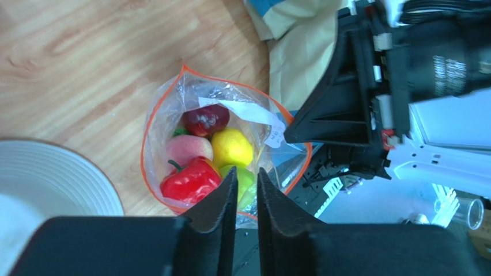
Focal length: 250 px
<question>Is the red pepper at x=191, y=181 nearer the camera than the dark maroon apple at x=206, y=119, or is it the reverse?</question>
<answer>the red pepper</answer>
<question>Determine whether the spot at x=412, y=84 or the yellow fruit at x=229, y=148 is closer to the camera.</question>
<answer>the spot at x=412, y=84</answer>
<question>Kindly provide the distance between the red pepper at x=191, y=181 and the spot at x=60, y=45. Round it.</question>
<answer>26 centimeters</answer>
